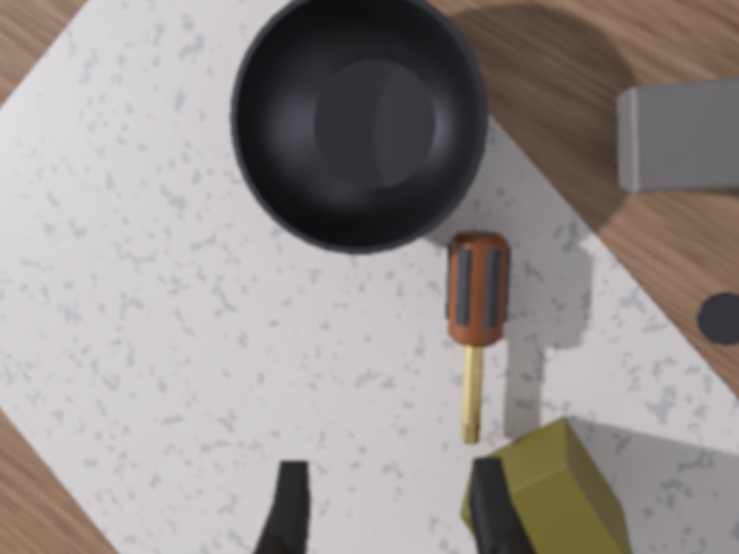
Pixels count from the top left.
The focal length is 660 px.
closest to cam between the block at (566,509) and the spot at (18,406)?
The block at (566,509)

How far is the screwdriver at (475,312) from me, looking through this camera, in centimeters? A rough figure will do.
Around 27 centimeters

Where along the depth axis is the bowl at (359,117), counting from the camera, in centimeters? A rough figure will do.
Around 29 centimeters

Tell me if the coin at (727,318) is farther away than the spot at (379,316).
No

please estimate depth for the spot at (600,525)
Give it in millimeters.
Around 253 millimeters

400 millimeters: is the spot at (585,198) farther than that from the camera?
No

